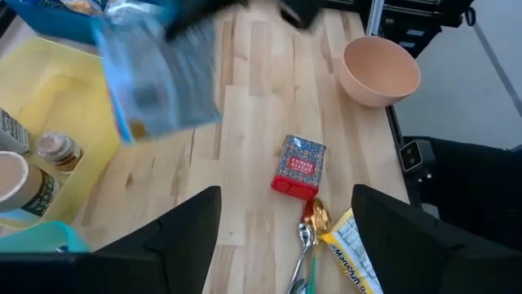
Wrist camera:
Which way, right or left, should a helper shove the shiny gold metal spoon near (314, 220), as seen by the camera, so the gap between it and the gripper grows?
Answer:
right
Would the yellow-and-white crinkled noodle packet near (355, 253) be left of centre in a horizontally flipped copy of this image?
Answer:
yes
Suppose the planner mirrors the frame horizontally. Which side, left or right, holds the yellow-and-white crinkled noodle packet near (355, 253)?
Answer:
left
